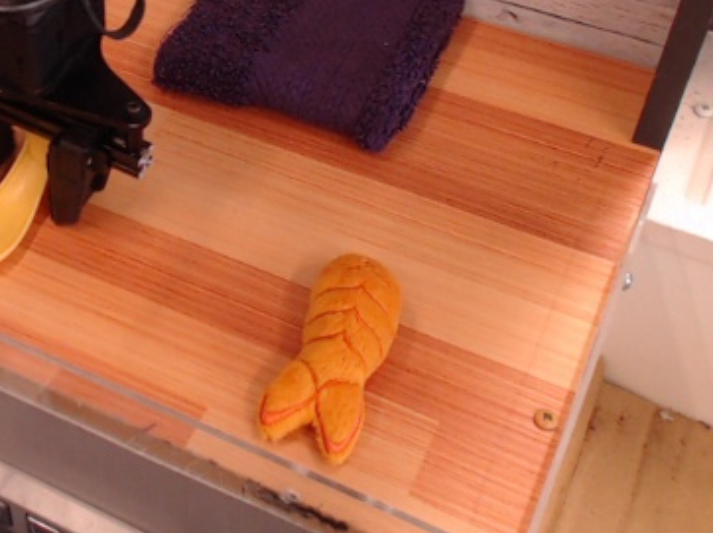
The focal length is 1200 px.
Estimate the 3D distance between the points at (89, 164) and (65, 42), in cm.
4.5
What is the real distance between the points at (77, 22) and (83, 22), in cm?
0.4
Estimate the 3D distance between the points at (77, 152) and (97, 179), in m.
0.046
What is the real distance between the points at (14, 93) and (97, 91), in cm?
2.9
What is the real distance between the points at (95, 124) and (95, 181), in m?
0.047
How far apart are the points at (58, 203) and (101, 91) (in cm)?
5.3
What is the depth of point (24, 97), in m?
0.418
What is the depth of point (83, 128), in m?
0.422
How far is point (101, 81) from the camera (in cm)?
42.3
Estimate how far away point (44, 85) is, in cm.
41.7
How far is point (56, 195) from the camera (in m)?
0.445
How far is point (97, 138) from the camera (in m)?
0.428
